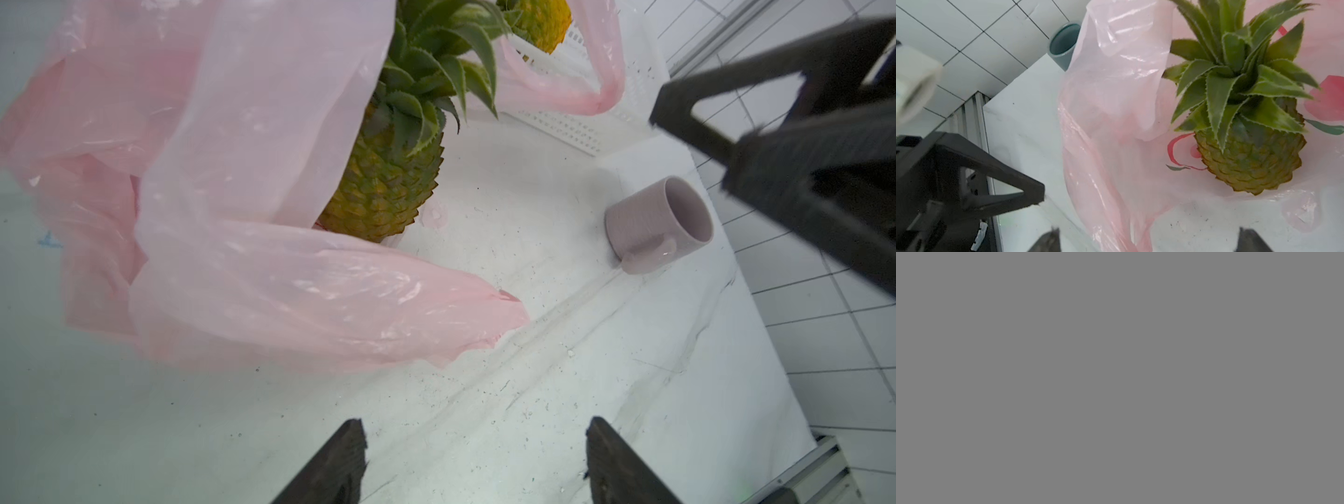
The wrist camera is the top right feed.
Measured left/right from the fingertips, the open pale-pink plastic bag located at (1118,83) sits 23mm left.
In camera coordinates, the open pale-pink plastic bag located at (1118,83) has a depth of 206mm.
